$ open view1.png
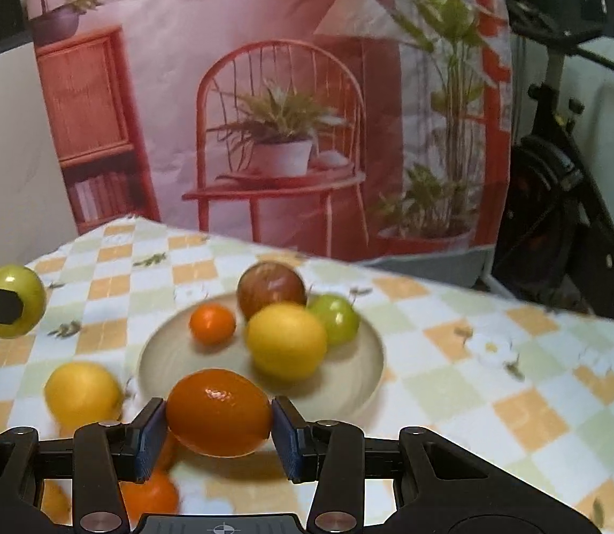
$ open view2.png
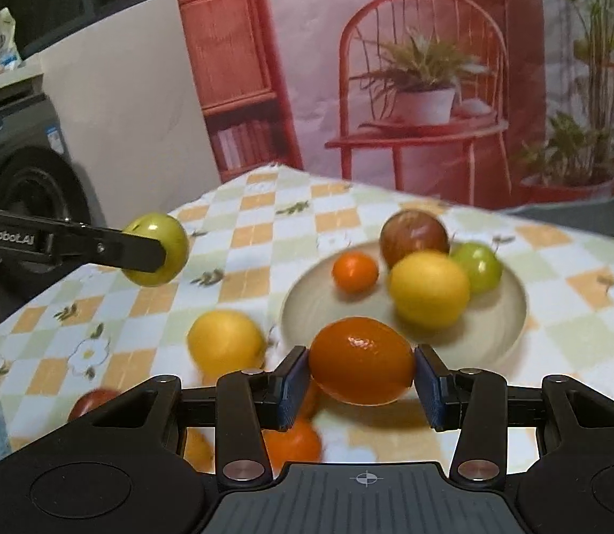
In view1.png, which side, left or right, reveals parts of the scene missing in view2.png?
Right.
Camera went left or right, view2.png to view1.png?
Right.
